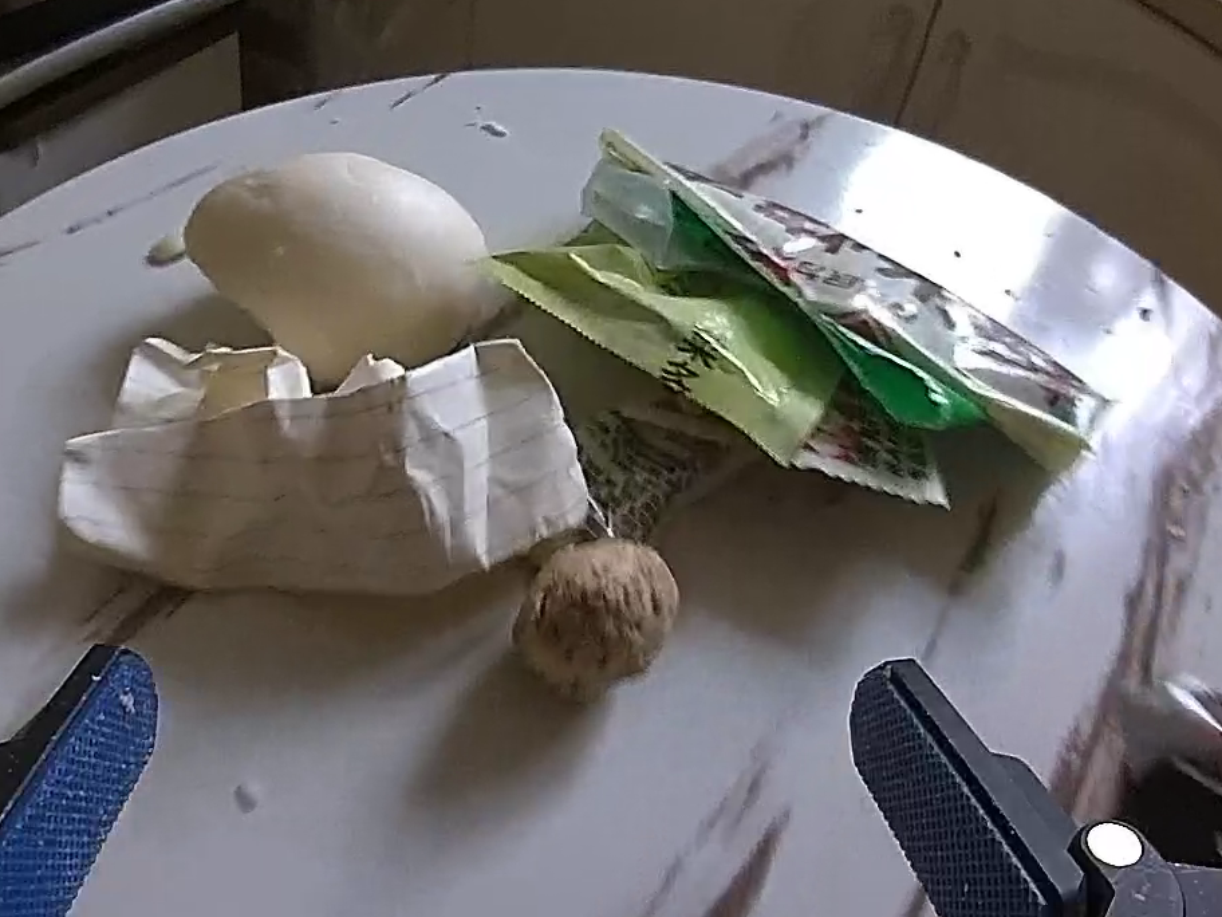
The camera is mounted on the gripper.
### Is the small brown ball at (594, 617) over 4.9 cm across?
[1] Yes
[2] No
2

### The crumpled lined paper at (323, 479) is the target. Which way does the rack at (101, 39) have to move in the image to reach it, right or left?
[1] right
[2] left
1

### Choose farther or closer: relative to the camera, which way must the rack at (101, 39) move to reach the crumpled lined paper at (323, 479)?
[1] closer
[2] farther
1

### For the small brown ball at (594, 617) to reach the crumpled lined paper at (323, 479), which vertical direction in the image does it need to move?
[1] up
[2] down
1

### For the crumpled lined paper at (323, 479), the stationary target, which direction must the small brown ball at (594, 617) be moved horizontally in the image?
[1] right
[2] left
2

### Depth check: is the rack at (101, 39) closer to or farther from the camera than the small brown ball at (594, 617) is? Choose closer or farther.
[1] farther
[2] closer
1

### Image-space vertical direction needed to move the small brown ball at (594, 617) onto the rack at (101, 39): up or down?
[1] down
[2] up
2

